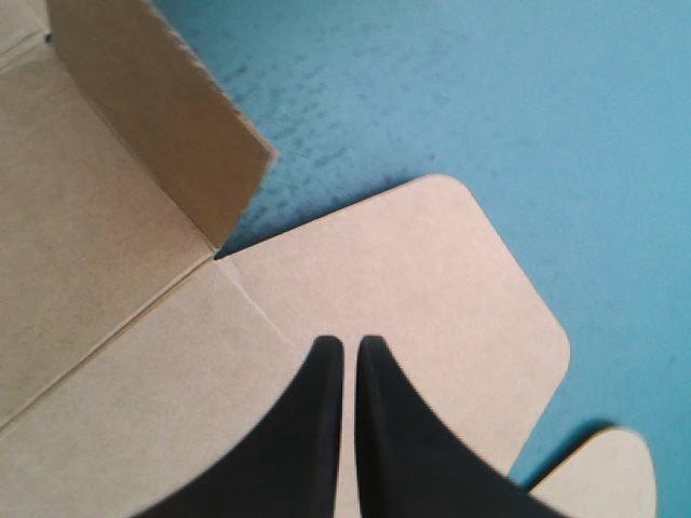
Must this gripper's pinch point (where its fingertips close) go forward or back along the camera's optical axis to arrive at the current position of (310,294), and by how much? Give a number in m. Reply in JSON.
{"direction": "forward", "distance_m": 0.102}

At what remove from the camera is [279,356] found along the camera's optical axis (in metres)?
0.223

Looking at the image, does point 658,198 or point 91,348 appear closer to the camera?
point 91,348

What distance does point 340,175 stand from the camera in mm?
224

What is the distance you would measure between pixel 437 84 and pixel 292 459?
193mm

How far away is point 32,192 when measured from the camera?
0.628 feet

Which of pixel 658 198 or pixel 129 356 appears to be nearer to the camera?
pixel 129 356

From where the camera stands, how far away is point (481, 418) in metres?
0.253

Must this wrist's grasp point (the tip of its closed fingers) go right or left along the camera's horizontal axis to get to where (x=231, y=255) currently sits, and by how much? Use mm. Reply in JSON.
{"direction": "left", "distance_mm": 46}

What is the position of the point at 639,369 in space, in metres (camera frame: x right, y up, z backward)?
(0.152, -0.070, -0.276)

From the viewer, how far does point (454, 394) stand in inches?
9.76

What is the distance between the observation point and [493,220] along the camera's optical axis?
0.247 metres

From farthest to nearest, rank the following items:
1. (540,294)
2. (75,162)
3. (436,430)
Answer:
(540,294)
(75,162)
(436,430)

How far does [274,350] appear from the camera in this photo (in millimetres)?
222

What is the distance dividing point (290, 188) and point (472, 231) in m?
0.086

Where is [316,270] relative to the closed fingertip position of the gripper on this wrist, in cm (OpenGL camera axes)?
(-1.3, 1.7, -10.2)

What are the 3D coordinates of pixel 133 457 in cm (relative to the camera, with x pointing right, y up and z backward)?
(-8.2, -8.7, -21.1)

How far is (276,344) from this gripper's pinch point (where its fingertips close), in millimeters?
105

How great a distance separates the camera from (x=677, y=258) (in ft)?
0.908

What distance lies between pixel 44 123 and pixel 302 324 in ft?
0.401

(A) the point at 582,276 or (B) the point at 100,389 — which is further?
(A) the point at 582,276

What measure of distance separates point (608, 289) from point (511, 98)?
0.108 metres

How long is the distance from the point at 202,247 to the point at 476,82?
5.45 inches

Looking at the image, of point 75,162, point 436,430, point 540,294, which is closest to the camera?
point 436,430

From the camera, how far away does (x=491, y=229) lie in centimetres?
24.6

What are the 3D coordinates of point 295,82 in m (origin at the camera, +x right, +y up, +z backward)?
(-0.020, 0.061, -0.215)

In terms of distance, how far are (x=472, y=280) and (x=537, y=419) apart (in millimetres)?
79
